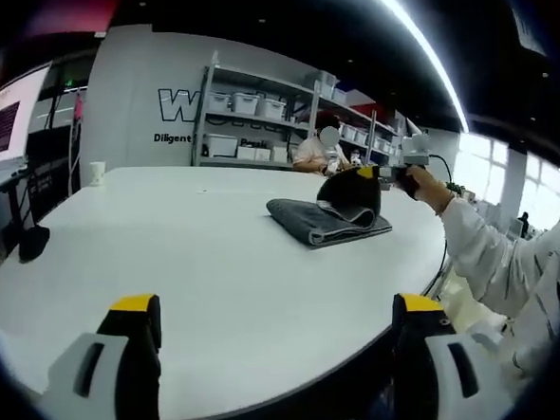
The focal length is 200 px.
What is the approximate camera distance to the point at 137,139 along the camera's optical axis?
2.044m

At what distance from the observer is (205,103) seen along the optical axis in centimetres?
186.5

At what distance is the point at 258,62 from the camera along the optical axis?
253.2 centimetres

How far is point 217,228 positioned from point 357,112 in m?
3.600

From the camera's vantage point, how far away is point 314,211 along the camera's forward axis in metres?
0.470

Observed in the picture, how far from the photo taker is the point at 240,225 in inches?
16.27

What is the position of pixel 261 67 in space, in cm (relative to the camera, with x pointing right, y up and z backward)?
(-28.0, 225.8, -258.8)

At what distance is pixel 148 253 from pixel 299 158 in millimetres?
1606

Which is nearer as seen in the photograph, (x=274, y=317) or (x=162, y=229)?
(x=274, y=317)

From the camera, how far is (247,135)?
2.908m

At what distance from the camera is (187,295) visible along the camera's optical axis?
0.198 meters

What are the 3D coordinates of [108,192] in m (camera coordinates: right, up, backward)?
(-0.544, 0.054, -0.462)

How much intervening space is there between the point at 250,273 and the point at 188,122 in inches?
109.12

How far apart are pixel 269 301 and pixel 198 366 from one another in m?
0.115

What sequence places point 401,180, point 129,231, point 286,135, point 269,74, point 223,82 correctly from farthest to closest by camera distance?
point 286,135 → point 269,74 → point 223,82 → point 401,180 → point 129,231

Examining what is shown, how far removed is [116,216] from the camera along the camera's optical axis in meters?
0.334

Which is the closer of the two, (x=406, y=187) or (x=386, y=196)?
(x=406, y=187)

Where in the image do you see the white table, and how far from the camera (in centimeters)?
[186,257], 26.8 centimeters
